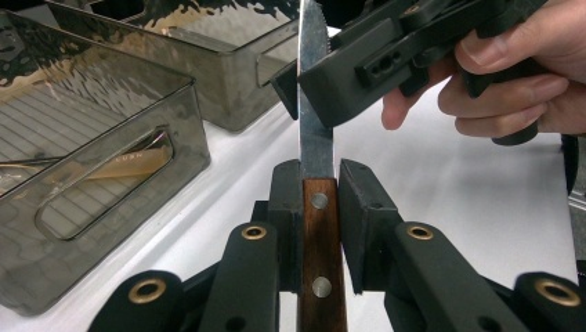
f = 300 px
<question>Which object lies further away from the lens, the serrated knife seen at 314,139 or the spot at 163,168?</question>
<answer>The spot at 163,168.</answer>
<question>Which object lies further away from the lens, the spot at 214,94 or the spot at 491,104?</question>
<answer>The spot at 214,94.</answer>
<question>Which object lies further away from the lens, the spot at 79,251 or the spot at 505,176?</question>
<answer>The spot at 505,176.</answer>
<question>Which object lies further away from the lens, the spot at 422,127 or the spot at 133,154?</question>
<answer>The spot at 422,127.</answer>
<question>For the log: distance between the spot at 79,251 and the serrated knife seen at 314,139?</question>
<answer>15.7 centimeters.</answer>
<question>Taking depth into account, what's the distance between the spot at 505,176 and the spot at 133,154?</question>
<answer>29.9 centimeters.</answer>
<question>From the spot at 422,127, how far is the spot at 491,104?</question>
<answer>12.5 centimeters.</answer>
